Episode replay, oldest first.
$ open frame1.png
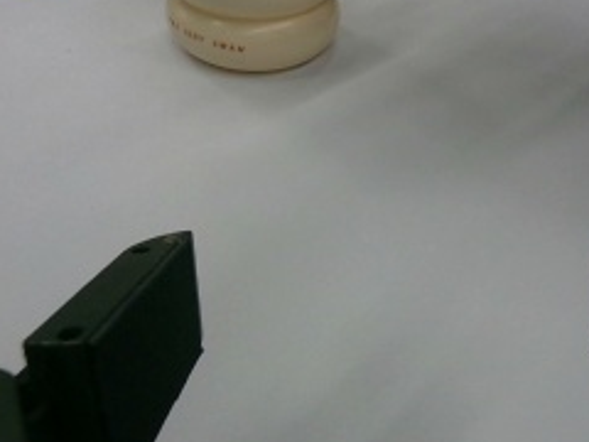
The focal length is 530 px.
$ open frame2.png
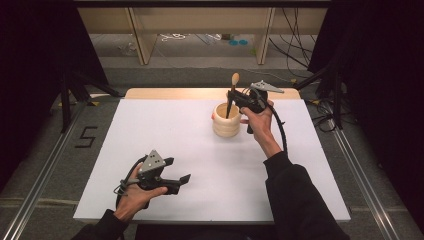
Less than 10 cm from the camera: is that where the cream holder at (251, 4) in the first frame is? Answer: No
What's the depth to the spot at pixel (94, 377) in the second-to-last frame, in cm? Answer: 6.9 cm, roughly.
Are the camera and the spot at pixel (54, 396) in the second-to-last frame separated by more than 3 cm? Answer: Yes
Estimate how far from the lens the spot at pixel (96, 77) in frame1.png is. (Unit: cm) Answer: About 31.2 cm from the camera.
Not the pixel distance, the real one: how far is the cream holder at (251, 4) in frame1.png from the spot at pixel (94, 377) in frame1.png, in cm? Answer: Roughly 24.6 cm in a straight line.
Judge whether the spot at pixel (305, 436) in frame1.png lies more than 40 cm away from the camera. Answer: No
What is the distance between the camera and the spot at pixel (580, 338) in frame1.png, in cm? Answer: I'd estimate 19.7 cm.
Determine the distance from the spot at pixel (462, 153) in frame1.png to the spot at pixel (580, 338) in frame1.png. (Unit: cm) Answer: 11.3 cm or so.
